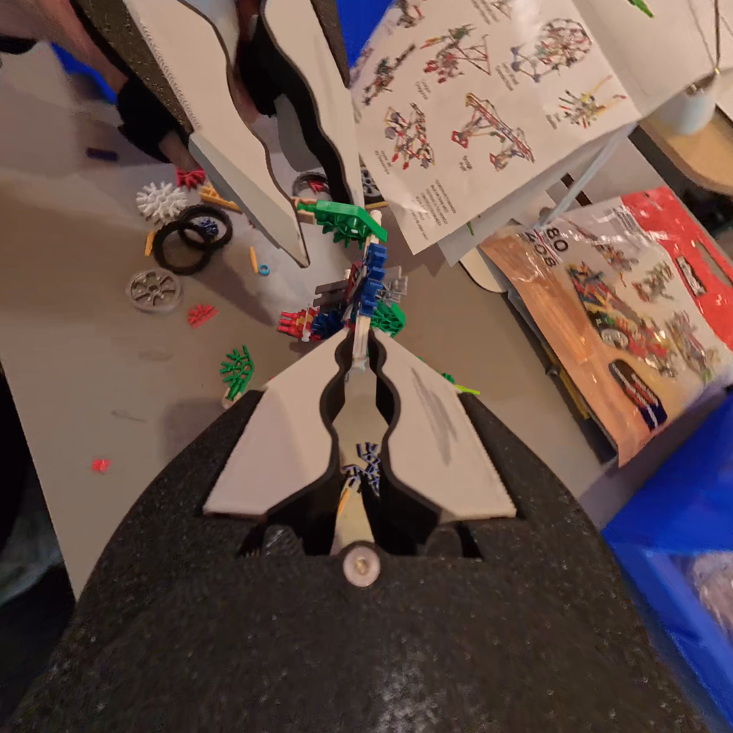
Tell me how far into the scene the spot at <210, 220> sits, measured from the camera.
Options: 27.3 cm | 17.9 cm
27.3 cm
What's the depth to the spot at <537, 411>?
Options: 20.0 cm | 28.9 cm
28.9 cm
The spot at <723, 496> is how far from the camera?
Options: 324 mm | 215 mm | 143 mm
215 mm
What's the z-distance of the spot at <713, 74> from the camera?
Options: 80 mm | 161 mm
161 mm
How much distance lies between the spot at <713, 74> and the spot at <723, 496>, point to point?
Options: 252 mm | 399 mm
252 mm
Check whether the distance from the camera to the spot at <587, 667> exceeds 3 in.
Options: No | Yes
No
